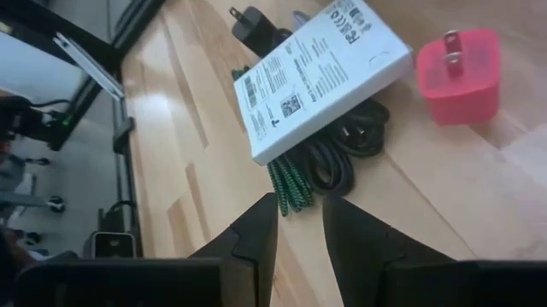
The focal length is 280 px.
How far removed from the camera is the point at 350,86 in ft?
0.55

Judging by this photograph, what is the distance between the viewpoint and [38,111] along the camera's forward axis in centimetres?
61.0

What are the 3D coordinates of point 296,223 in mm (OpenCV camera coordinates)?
(16, 52, 210)

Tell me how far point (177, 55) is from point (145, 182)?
0.641 feet

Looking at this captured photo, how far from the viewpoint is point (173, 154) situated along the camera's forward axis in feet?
1.11

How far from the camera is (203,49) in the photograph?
37.4 cm

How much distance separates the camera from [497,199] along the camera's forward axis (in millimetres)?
142

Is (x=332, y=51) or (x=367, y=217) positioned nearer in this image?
(x=367, y=217)

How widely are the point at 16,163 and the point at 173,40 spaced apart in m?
4.12

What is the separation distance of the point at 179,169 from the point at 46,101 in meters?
0.54

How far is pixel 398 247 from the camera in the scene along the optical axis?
0.209 feet

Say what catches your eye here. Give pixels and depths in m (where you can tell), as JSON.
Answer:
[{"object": "green cable", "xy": [290, 189]}, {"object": "pink-red cube", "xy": [461, 63], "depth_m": 0.128}]

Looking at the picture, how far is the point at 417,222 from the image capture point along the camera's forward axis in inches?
6.33

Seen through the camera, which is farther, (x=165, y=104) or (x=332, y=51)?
(x=165, y=104)

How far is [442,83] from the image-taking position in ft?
0.46

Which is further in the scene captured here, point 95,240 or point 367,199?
point 95,240

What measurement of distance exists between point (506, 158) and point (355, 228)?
0.12 metres

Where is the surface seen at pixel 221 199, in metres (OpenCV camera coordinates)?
(-0.050, 0.043, 0.265)
